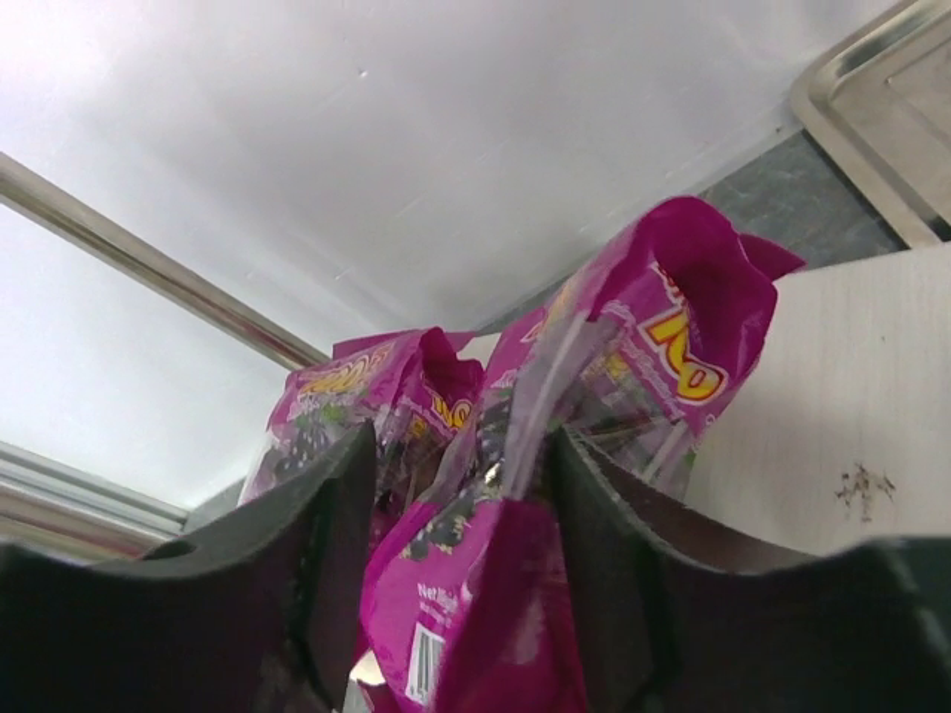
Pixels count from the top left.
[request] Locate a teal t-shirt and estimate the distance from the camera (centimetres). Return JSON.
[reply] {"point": null, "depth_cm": null}
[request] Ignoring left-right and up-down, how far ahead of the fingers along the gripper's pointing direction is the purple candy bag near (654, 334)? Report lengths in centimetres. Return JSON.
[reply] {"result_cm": 1.9}
